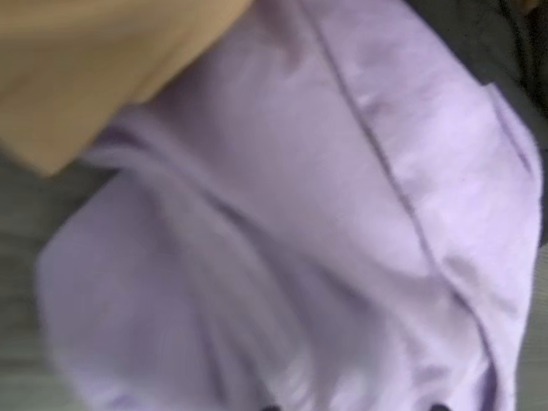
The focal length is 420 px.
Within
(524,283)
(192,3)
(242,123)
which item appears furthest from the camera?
(524,283)

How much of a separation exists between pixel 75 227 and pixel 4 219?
1.4 centimetres

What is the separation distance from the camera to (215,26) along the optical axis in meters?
0.088

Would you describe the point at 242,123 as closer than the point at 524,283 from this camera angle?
Yes

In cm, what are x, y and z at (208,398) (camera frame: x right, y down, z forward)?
(-1.5, 4.4, 10.9)

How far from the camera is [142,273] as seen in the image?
11.2 cm

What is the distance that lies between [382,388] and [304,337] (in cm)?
2.3

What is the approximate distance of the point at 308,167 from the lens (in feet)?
0.328

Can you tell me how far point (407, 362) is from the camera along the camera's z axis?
104 millimetres

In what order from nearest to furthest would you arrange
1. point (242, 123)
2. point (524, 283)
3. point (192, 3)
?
point (192, 3)
point (242, 123)
point (524, 283)

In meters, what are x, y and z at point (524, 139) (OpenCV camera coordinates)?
(0.084, -0.021, 0.128)

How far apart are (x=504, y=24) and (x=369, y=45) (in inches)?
1.83

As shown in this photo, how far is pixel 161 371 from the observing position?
0.111m

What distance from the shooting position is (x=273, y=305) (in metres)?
0.103

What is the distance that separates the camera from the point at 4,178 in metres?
0.108

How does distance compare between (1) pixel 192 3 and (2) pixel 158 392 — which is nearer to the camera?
(1) pixel 192 3

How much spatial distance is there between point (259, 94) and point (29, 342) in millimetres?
78

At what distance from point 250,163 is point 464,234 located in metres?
0.063

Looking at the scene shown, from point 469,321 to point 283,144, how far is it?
0.069 m

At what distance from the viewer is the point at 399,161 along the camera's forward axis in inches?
4.17

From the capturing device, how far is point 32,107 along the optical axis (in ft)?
0.268

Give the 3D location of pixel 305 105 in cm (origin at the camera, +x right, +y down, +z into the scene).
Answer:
(0.8, -2.2, 10.0)
